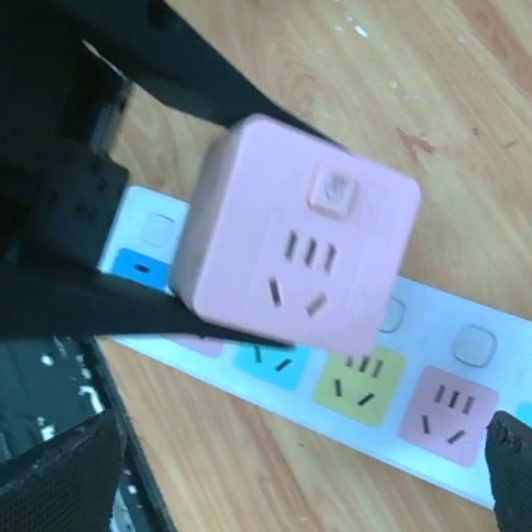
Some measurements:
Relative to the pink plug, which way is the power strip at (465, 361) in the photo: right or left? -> right
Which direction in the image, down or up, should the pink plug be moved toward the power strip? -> down
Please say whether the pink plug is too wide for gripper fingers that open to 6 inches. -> no
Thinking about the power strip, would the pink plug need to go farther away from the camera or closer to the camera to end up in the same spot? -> farther
